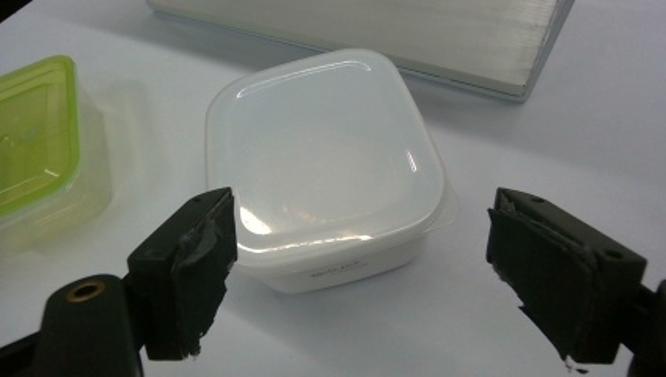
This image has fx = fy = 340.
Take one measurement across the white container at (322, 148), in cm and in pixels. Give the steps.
Physical span ≈ 13.2 cm
Opposite edges: (288, 64), (359, 278)
Apparent span = √((359 − 288)² + (278 − 64)²) = 225 px
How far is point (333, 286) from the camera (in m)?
0.202
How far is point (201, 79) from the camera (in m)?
0.315
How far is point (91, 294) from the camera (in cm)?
6.2
